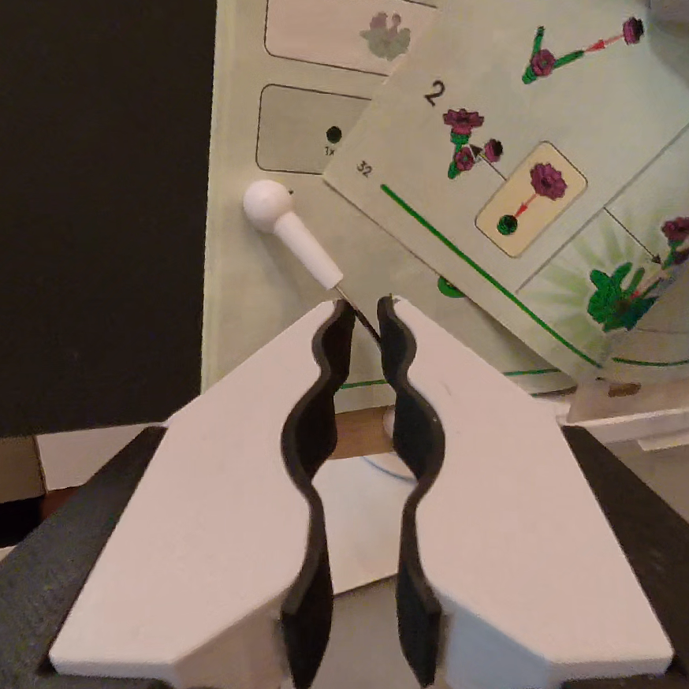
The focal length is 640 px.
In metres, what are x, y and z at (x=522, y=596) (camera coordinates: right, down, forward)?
(0.020, 0.028, 0.069)

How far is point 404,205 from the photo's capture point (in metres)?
0.148

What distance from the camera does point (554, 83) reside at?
14.9 centimetres

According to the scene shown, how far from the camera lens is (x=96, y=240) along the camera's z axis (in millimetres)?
121

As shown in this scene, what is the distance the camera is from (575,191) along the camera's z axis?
0.535ft

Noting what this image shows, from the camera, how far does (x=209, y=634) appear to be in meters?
0.066

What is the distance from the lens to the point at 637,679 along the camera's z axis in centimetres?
6.1

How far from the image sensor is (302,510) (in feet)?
0.263

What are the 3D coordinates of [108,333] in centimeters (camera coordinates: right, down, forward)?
(-4.6, -0.2, 12.8)

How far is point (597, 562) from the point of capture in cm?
7.2

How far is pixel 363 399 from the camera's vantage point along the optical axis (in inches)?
6.47
